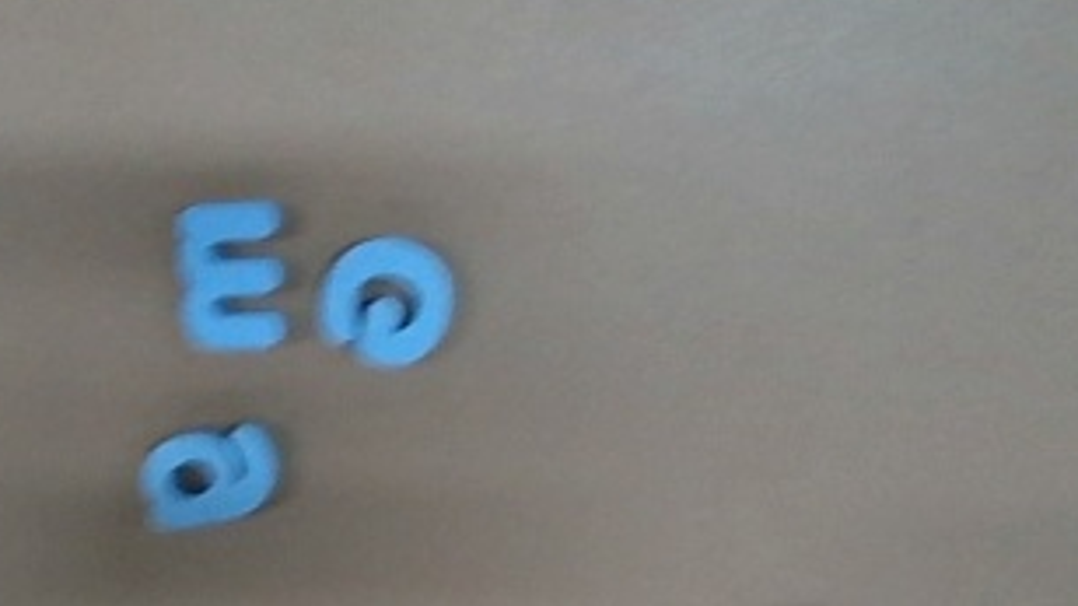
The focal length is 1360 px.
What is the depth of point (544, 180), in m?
0.337
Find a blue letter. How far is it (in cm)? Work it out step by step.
Position in the image: (211, 278)
Edge pixels: (231, 201), (231, 348)
Apparent size = 348 - 201 = 147 px
True size ~ 3.7 cm
Distance = focal length * true size / apparent size = 1360 * 3.7 / 147 = 34.2 cm
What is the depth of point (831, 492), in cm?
34.7
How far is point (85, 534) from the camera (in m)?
0.358
